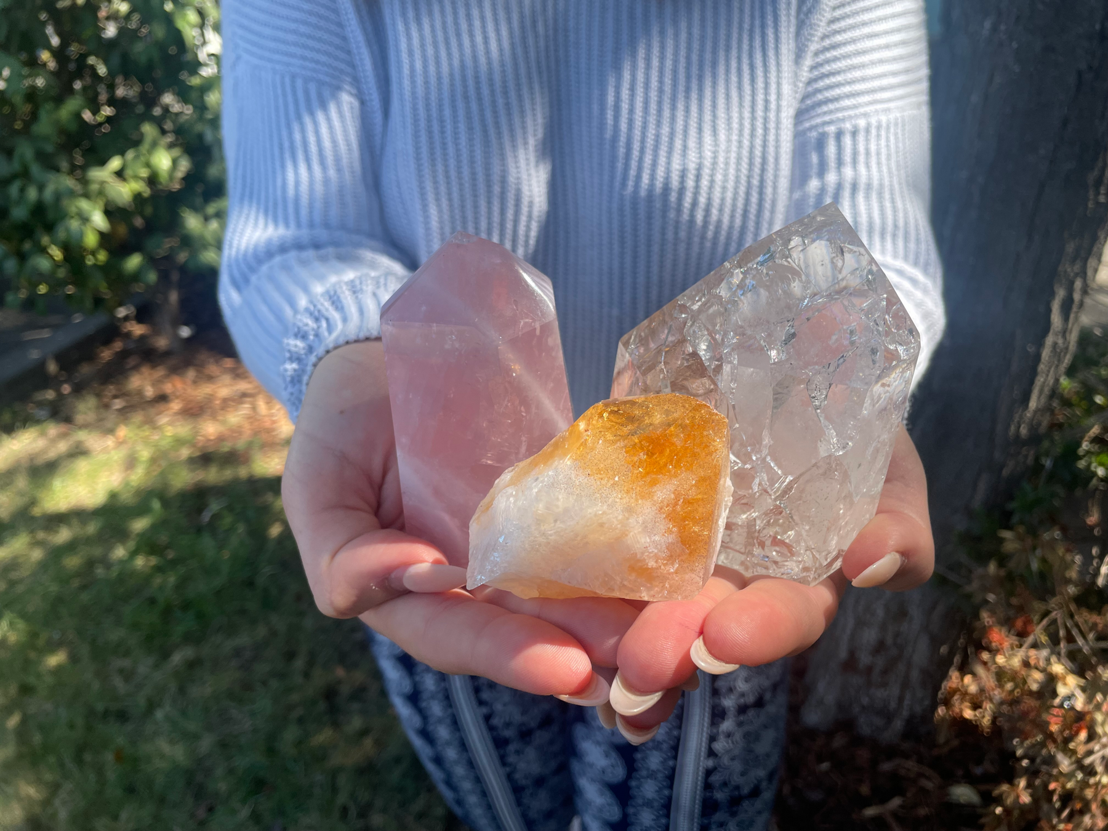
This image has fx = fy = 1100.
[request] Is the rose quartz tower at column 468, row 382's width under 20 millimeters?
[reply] nope
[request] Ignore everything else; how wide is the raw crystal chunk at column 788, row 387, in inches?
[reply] A gripper closing on the raw crystal chunk at column 788, row 387 needs an opening of about 3.3 inches.
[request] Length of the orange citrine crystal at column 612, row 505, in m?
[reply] Taking its longest dimension, the orange citrine crystal at column 612, row 505 measures about 0.075 meters.
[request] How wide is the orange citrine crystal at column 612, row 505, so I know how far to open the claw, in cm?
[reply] The estimated width of the orange citrine crystal at column 612, row 505 is 5.1 centimeters.
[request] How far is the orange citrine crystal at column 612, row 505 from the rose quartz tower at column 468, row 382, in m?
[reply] The 3D distance between the orange citrine crystal at column 612, row 505 and the rose quartz tower at column 468, row 382 comes to 0.059 meters.
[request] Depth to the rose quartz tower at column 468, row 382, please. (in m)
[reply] The distance between the lens and the rose quartz tower at column 468, row 382 is 0.316 meters.
